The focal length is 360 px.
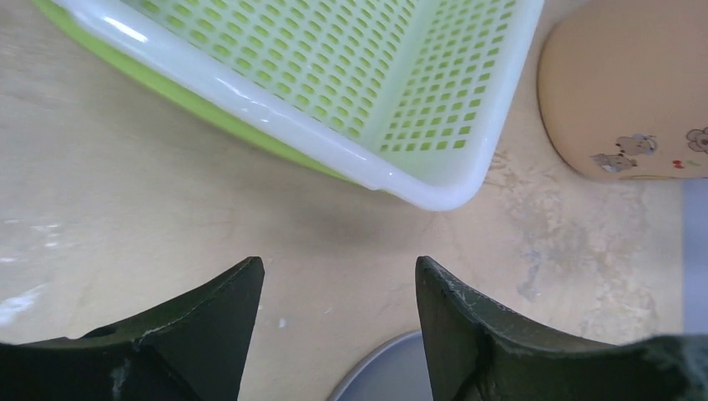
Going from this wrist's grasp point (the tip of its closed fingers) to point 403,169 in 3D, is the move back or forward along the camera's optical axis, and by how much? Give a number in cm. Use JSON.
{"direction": "forward", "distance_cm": 10.2}

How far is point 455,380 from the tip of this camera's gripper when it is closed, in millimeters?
69

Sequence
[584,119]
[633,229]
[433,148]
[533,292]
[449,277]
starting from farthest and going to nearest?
[633,229] > [533,292] > [584,119] > [433,148] > [449,277]

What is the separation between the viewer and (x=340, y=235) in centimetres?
29.0

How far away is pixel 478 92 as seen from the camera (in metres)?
0.236

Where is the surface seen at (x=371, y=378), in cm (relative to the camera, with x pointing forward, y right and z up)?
(29.6, 1.1, -14.4)

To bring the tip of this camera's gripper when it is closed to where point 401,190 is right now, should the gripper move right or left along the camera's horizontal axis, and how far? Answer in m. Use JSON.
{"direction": "right", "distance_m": 0.029}

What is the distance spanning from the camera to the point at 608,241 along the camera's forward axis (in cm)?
46.0

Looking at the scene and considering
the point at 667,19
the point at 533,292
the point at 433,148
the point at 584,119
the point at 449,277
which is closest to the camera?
the point at 449,277

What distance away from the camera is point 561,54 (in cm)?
37.0

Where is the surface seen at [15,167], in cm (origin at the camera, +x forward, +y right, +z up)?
(20.1, -19.3, 2.1)

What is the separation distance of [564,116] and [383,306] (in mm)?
272

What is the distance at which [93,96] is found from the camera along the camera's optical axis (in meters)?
0.218

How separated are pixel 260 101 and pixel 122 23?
5.7cm

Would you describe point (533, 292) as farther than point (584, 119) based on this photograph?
Yes

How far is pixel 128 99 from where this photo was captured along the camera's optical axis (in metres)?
0.226

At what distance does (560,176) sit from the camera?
0.420m

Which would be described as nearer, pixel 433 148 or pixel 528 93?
pixel 433 148

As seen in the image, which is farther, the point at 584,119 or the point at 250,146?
the point at 584,119

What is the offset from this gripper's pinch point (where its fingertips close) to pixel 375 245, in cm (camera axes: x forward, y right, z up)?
(15.6, 2.1, -1.1)

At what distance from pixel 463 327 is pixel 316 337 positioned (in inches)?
8.46

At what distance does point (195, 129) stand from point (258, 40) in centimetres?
7.7

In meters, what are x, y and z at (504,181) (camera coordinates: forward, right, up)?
(0.377, 0.153, 0.024)

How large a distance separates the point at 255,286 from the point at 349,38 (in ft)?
0.751

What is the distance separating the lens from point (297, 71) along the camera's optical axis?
0.267m

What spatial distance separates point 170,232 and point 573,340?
0.235m

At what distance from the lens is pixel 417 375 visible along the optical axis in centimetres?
31.7
